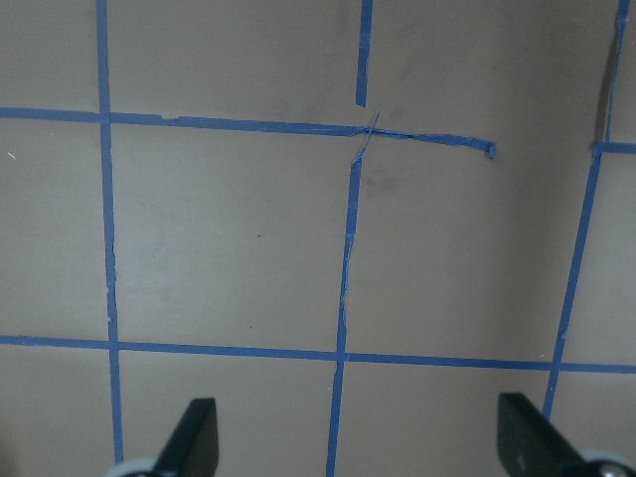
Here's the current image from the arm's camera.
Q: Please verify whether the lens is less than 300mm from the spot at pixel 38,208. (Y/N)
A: N
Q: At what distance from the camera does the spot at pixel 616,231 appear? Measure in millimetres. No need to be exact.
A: About 472mm
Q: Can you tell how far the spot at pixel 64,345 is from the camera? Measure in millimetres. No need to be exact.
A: About 496mm
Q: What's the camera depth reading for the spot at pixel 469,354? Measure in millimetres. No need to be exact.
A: About 503mm
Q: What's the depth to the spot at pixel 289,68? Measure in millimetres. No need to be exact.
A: About 433mm
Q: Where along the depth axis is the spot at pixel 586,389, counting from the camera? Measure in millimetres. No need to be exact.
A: About 514mm
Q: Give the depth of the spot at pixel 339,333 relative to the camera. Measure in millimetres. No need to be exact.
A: About 496mm
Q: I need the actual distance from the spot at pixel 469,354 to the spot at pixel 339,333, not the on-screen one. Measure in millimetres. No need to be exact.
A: About 145mm
